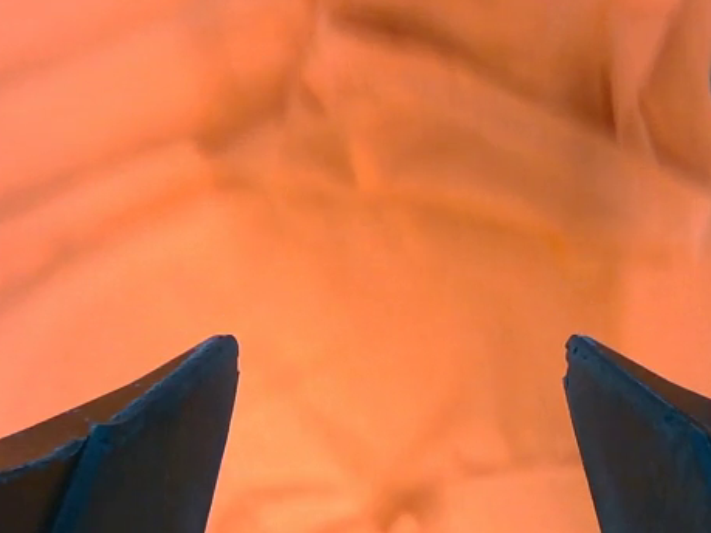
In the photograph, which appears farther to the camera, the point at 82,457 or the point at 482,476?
the point at 482,476

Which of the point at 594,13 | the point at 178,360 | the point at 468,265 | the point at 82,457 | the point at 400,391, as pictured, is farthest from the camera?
the point at 400,391

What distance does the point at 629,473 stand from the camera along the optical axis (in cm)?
10.3

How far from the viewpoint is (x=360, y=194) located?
9.20 inches

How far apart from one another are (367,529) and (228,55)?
0.210m

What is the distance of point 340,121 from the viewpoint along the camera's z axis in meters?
0.224

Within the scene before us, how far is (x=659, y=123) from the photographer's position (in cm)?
20.2

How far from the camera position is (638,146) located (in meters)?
0.200

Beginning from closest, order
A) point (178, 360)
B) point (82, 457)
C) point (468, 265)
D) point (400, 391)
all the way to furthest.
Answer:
1. point (82, 457)
2. point (178, 360)
3. point (468, 265)
4. point (400, 391)

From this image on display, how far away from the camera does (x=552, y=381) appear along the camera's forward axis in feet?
0.800

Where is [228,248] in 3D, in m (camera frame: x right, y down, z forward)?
(-0.051, -0.007, 0.250)

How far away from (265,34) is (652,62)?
13.8cm

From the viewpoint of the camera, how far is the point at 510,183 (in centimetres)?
21.8

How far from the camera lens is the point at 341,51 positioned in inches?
8.54

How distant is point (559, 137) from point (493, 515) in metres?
0.166

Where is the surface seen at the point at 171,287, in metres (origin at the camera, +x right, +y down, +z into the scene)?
(-0.077, 0.009, 0.260)

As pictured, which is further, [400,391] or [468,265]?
[400,391]

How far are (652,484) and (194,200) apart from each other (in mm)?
199

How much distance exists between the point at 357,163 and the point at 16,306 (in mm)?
167

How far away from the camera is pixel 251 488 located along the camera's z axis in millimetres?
280

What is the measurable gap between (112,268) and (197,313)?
41 mm

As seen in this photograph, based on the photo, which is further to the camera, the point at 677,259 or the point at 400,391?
the point at 400,391

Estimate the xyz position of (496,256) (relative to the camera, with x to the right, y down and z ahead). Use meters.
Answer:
(0.055, -0.004, 0.232)
